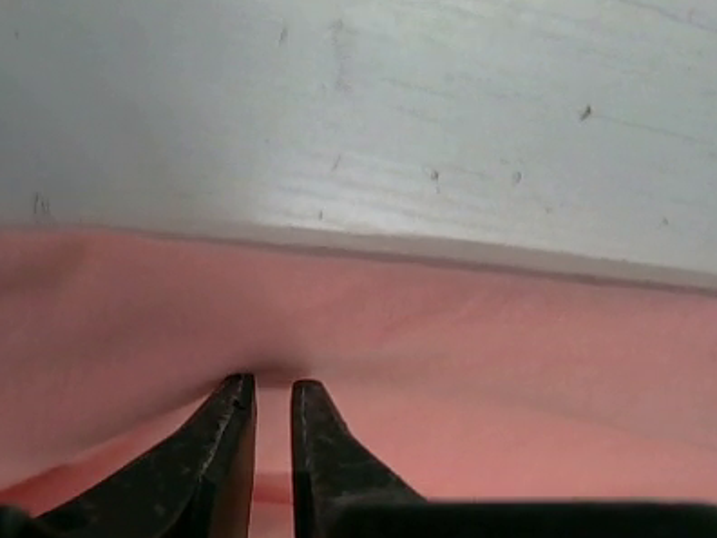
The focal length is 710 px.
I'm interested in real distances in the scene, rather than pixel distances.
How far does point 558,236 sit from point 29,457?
5.04 inches

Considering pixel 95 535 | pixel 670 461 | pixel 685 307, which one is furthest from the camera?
pixel 670 461

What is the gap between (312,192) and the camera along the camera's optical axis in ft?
0.477

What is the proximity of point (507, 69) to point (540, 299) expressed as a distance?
0.166 ft

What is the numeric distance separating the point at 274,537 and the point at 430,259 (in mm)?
81

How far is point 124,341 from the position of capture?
0.145m

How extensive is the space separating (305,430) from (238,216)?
0.052 m

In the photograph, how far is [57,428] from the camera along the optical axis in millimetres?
149

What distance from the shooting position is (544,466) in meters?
0.190

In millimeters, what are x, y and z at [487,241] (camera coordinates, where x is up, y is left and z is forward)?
(6, -28, 160)

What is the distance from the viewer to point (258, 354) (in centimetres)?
15.4

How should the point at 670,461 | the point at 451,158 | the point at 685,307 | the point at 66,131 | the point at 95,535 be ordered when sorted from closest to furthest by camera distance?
the point at 95,535, the point at 66,131, the point at 451,158, the point at 685,307, the point at 670,461

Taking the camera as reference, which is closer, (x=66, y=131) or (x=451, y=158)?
(x=66, y=131)

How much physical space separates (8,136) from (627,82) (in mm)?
123

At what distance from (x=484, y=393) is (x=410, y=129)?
0.217 ft

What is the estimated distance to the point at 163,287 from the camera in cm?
14.3

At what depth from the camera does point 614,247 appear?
0.169 metres

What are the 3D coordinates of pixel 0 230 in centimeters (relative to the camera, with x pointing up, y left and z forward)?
(0.7, 6.9, 13.1)

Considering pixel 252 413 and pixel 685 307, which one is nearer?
pixel 252 413

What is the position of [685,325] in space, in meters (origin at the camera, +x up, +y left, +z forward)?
(-0.014, -0.079, 0.178)

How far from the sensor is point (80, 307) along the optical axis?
0.140 m

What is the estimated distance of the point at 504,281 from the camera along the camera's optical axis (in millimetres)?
159

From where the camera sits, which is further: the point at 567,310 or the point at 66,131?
the point at 567,310
